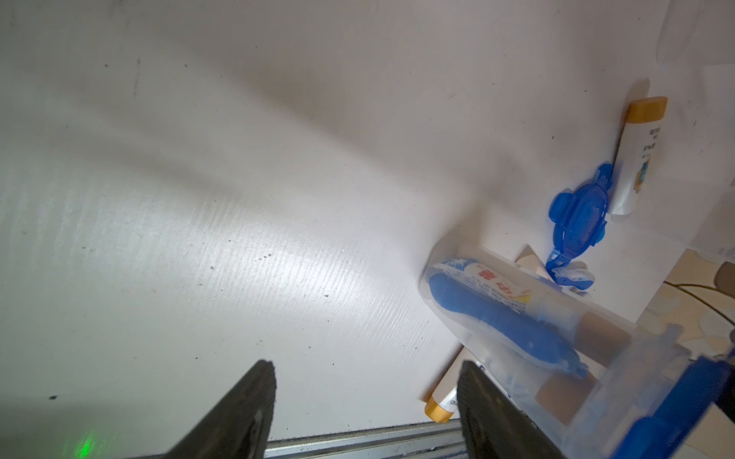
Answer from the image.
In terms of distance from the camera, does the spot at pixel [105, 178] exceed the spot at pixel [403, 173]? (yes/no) No.
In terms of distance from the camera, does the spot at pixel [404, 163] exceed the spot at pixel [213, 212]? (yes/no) Yes.
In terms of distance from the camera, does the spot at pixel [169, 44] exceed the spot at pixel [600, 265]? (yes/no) No.
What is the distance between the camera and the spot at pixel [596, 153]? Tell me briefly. Roughly 27.6 cm.
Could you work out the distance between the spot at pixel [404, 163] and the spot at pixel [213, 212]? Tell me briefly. Around 12.3 cm, point to point.
